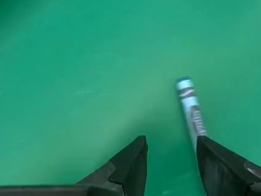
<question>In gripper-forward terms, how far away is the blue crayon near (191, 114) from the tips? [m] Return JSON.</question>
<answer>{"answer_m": 0.023}</answer>
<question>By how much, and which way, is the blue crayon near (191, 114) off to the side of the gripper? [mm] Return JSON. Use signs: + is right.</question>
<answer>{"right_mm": 14}</answer>
